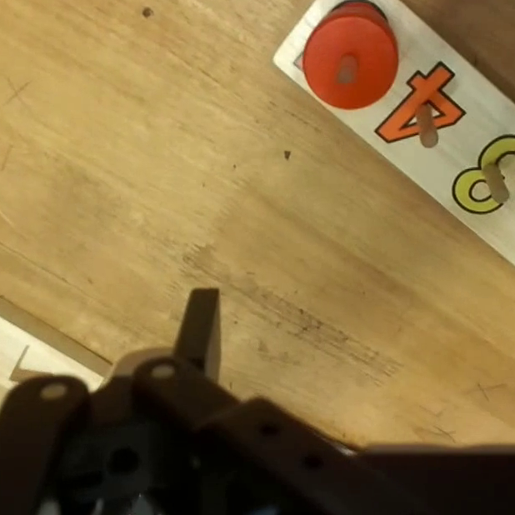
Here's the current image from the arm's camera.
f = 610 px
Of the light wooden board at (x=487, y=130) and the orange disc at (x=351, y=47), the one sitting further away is the light wooden board.
